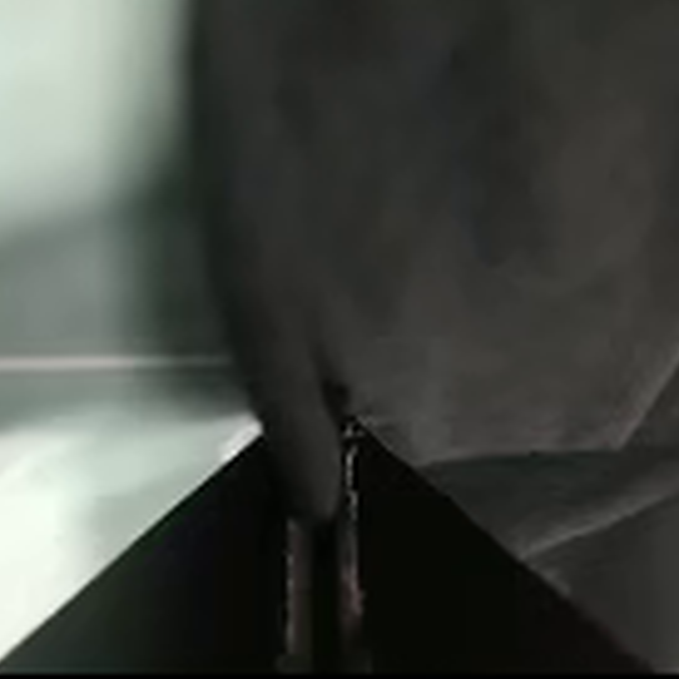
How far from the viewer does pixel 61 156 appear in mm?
117

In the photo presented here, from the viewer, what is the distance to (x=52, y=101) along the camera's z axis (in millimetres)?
112

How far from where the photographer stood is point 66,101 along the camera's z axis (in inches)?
4.45

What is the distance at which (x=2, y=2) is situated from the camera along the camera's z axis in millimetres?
103

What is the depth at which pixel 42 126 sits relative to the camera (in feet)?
0.372

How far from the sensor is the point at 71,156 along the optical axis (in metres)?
0.117

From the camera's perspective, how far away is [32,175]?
11.6 centimetres
